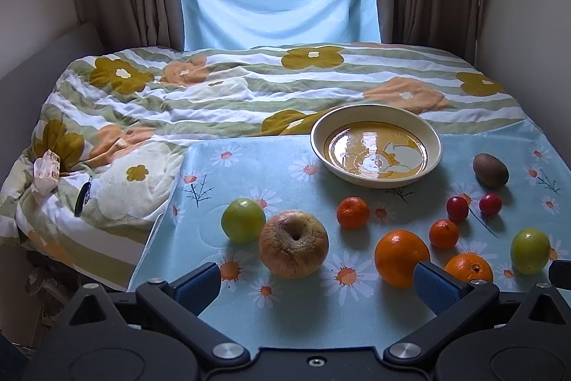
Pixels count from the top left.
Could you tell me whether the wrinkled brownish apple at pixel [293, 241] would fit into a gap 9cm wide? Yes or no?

Yes

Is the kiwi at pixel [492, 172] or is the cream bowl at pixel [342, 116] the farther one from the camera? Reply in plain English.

Comparing the kiwi at pixel [492, 172] with the cream bowl at pixel [342, 116], the object at greater depth is the cream bowl.

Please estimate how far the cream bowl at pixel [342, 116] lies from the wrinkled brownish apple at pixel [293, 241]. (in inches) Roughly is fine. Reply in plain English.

The straight-line distance between the cream bowl at pixel [342, 116] and the wrinkled brownish apple at pixel [293, 241] is 11in.

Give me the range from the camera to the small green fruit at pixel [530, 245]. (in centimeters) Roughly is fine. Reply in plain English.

The small green fruit at pixel [530, 245] sits 27cm from the camera.

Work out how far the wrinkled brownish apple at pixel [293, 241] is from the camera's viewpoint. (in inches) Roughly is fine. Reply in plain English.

The wrinkled brownish apple at pixel [293, 241] lies at roughly 11in from the camera.

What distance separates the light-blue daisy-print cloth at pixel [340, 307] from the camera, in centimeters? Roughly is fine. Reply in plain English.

The light-blue daisy-print cloth at pixel [340, 307] is at a depth of 29cm.

